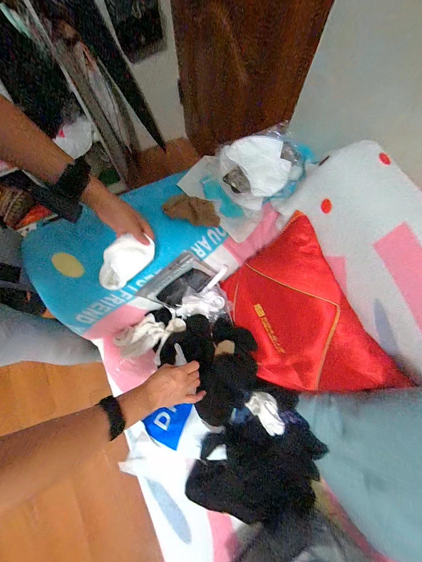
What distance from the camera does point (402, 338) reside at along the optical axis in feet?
1.13

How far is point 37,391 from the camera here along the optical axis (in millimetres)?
1022

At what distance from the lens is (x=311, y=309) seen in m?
0.40

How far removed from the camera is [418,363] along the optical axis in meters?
0.33

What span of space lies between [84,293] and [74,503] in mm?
1111

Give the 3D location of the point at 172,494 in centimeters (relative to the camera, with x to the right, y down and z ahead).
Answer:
(-9.6, 53.0, 52.2)

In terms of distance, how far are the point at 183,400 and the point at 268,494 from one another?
31.0cm

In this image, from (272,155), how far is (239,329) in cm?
42.9

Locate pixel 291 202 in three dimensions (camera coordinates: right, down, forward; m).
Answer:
(0.170, -0.165, 0.444)

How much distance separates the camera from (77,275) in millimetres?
469

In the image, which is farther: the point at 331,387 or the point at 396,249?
the point at 331,387

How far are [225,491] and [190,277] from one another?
0.53 m

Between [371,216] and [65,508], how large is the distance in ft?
5.02

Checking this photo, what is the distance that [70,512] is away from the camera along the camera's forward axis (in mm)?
910

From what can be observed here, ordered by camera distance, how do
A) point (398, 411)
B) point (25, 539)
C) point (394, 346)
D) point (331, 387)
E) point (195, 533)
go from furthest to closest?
1. point (25, 539)
2. point (195, 533)
3. point (331, 387)
4. point (394, 346)
5. point (398, 411)

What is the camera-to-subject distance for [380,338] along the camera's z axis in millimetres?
370

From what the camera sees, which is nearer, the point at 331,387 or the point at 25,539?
the point at 331,387

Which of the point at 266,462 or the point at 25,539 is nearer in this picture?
the point at 266,462

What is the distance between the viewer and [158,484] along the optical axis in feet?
1.75

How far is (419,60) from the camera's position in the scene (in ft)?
1.00

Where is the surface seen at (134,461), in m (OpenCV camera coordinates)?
(-0.200, 0.471, 0.547)

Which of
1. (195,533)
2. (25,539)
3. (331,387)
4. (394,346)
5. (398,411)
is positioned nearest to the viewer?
(398,411)

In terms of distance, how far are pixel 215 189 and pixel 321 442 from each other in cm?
61.4
